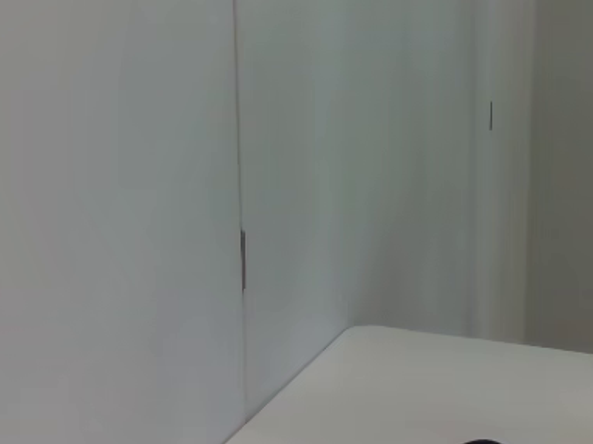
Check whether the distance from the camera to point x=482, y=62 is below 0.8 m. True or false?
False
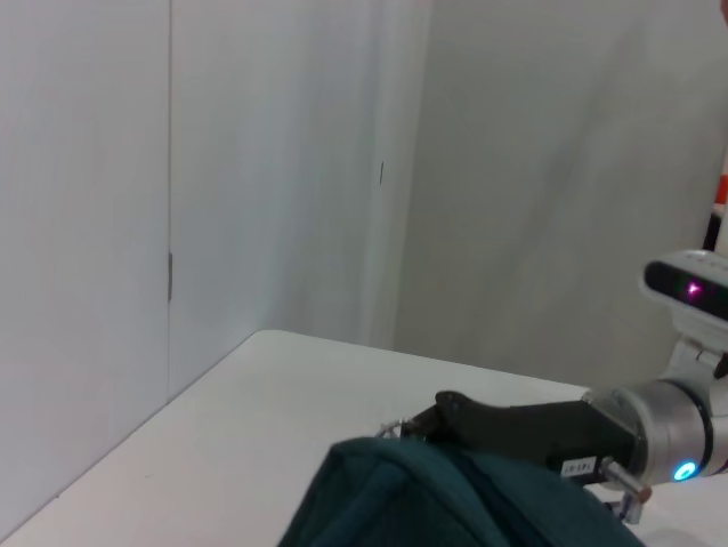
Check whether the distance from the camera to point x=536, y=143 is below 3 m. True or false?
True
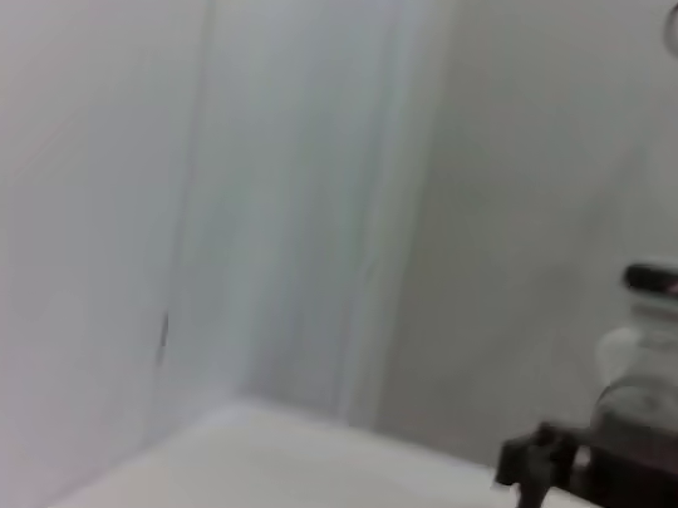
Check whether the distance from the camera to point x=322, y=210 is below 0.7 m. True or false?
False
